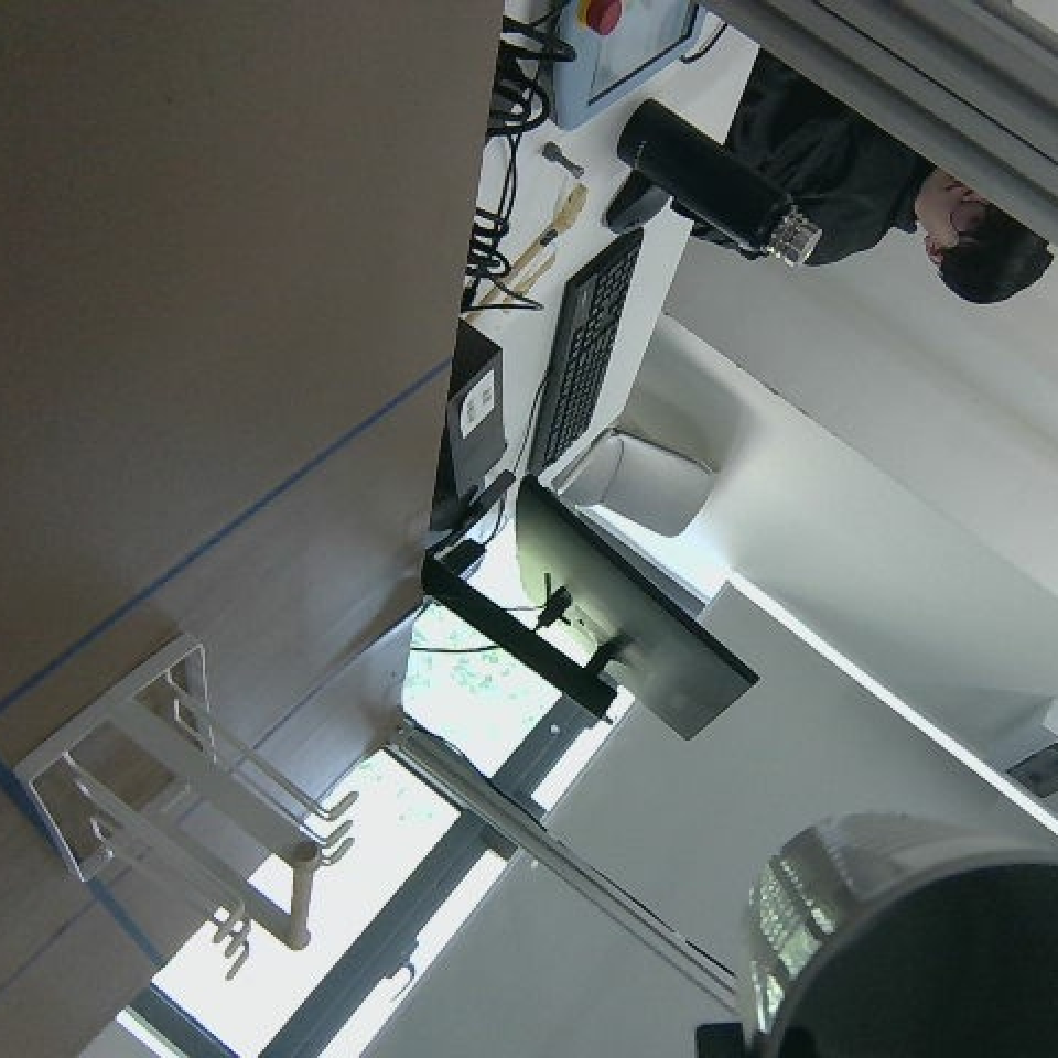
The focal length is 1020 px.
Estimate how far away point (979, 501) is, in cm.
238.2
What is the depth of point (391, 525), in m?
0.903
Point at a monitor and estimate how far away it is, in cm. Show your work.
Position in the image: (638, 633)
Opposite edges: (517, 531), (720, 714)
Size in pixels = √((720 - 517)² + (714 - 531)²) = 273 px
True size ≈ 31.4 cm
Distance from the camera = focal length × true size / size in pixels = 1020 × 31.4 / 273 = 117.3 cm
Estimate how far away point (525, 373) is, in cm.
127.4
